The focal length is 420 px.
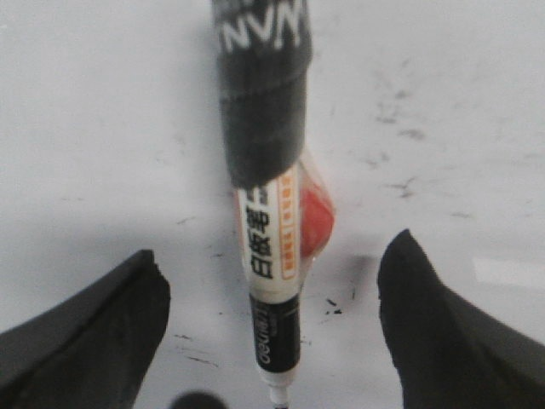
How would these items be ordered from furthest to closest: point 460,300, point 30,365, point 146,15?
1. point 146,15
2. point 460,300
3. point 30,365

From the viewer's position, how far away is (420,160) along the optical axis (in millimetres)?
119

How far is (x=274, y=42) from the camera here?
0.080 meters

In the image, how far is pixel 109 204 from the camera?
0.456ft

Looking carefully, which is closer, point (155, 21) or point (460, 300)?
point (460, 300)

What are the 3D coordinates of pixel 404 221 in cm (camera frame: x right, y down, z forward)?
(4.0, 1.1, 12.9)

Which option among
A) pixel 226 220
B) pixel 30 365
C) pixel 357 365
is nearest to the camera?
pixel 30 365

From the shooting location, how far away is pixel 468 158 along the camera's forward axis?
0.117 metres

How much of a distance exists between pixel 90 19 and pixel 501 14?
10.2 cm

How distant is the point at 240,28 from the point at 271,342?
8.8cm

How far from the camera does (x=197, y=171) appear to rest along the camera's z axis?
0.129 m

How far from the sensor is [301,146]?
0.098m

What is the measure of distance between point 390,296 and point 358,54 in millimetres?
64

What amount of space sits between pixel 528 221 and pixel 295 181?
75 mm

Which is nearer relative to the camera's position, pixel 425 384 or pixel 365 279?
pixel 425 384

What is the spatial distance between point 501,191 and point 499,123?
0.021m

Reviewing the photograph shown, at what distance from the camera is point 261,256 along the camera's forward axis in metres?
0.107

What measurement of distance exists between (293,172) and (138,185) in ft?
0.197

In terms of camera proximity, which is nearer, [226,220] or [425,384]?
[425,384]

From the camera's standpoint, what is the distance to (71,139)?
129 mm

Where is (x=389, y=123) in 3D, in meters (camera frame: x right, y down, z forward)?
(0.032, -0.017, 0.114)

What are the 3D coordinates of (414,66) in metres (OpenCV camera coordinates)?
(0.036, -0.030, 0.106)

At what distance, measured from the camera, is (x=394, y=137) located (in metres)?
0.116
